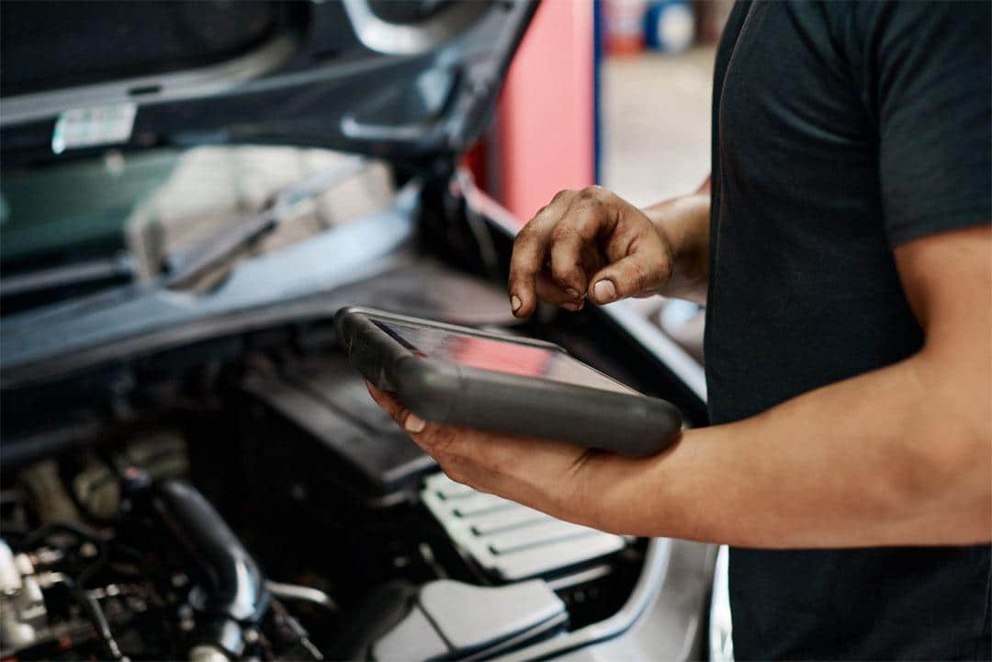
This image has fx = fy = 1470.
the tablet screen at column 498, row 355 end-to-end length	210 mm.
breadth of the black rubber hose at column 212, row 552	58 mm.
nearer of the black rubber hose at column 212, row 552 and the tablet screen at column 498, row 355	The tablet screen.
